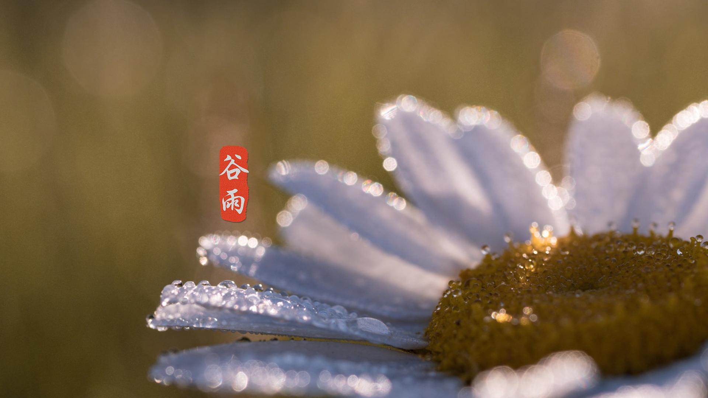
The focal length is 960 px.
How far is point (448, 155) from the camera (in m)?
0.080
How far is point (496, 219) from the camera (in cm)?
7.9
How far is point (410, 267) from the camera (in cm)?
7.6
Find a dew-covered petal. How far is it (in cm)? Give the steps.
Pixel: (303, 371)
Edge pixels: (154, 365), (460, 384)
Size in the image = √((460 - 154)² + (384 - 365)²) = 307 px
Actual size ≈ 1.8 cm
Depth = focal length × actual size / size in the image = 960 × 1.8 / 307 = 5.6 cm
